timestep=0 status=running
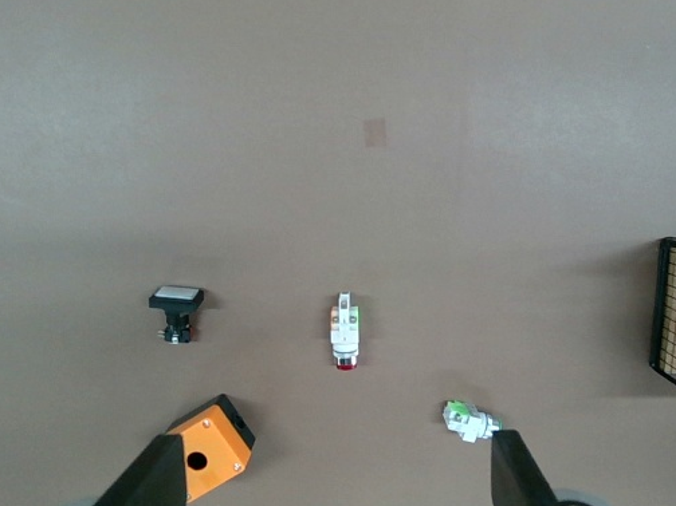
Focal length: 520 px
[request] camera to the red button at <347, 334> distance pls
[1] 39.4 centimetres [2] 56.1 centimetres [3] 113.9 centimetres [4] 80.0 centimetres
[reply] [2]
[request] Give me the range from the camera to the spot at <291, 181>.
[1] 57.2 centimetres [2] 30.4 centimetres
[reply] [1]
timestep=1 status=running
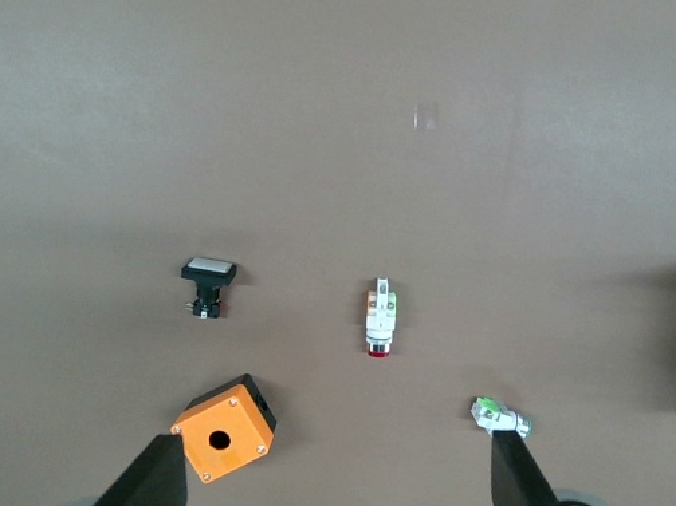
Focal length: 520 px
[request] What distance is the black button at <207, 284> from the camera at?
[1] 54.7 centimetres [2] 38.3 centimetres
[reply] [1]
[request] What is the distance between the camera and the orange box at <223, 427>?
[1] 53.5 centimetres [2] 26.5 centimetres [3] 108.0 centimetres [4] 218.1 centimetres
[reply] [1]
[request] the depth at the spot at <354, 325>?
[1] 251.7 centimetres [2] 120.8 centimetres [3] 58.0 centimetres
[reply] [3]
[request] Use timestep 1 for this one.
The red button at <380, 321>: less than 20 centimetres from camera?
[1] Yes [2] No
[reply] [2]
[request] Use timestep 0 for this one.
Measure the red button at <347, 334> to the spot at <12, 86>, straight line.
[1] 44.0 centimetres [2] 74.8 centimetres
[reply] [1]
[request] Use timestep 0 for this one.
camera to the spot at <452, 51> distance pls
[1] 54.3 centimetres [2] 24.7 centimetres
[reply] [1]
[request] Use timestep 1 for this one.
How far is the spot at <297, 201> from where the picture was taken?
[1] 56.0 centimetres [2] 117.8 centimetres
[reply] [1]
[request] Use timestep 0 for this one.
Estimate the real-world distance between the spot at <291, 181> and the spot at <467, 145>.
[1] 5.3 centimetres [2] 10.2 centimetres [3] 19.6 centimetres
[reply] [3]
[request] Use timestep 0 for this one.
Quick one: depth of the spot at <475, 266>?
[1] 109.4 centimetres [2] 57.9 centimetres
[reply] [2]
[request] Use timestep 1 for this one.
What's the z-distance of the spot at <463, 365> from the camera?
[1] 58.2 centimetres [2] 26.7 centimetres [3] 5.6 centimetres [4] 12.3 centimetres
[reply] [1]
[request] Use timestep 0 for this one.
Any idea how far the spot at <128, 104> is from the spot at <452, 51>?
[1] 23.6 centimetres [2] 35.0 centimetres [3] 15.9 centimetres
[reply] [2]
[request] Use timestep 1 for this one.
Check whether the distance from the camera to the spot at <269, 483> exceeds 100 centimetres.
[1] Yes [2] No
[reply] [2]
